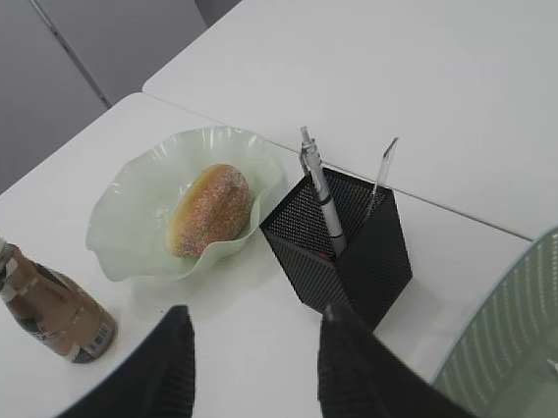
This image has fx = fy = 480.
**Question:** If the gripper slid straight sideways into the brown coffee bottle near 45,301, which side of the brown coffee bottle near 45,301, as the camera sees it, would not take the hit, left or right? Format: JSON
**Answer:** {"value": "left"}

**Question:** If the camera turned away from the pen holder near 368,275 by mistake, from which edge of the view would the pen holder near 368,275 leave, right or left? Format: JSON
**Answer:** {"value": "right"}

